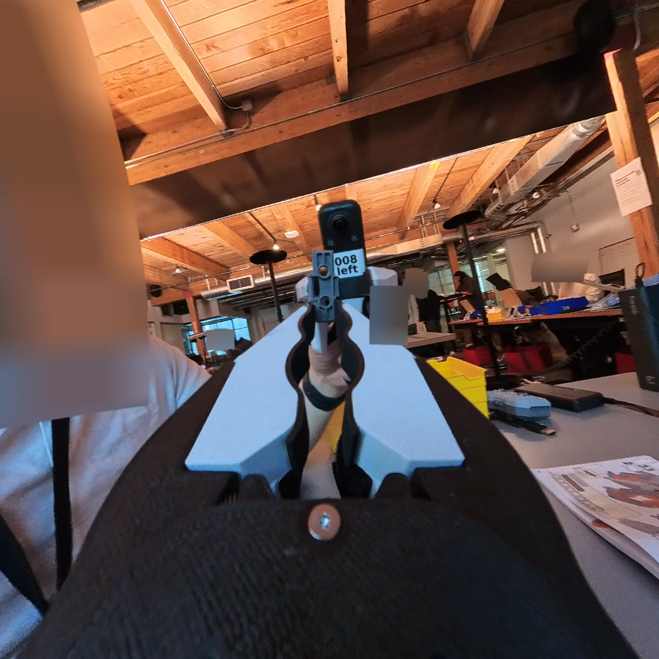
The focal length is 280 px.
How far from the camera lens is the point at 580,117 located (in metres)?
2.68

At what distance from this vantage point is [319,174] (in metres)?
3.07

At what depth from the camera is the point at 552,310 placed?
240.3 cm

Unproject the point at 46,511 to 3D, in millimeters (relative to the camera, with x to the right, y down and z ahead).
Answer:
(-250, 161, 244)

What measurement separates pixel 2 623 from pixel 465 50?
158.40 inches

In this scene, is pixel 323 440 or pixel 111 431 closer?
pixel 111 431

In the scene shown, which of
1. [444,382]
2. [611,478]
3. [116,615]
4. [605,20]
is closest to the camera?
[116,615]

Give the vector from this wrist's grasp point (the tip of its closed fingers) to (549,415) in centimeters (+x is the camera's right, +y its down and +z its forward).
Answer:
(37.2, 15.8, 31.1)

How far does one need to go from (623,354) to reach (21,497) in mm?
3428

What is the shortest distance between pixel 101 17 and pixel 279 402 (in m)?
3.30

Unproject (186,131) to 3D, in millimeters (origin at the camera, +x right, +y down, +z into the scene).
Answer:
(-1483, -2051, 2861)

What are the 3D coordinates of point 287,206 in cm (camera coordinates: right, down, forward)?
(-73.3, -213.9, 481.9)

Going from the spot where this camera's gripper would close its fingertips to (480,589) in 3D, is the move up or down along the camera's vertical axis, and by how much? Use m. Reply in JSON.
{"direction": "down", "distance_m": 0.053}

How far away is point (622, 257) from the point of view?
4395mm

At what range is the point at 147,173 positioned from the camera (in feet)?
9.72

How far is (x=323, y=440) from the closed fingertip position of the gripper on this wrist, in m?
0.48

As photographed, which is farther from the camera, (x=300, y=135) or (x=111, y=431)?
(x=300, y=135)

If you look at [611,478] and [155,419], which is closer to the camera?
[611,478]

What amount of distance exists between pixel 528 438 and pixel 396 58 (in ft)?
11.78

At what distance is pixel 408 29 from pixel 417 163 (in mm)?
1039

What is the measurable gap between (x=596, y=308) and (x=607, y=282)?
3.792 ft

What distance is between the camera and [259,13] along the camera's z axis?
210.9 cm

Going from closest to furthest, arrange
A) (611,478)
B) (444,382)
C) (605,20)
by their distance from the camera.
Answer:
(444,382)
(611,478)
(605,20)

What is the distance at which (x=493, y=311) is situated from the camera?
3.68 meters

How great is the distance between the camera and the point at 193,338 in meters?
4.79

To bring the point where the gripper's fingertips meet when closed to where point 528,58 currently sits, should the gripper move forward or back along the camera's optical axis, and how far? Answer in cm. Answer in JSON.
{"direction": "forward", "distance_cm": 240.8}

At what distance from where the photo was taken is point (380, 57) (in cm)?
263.1
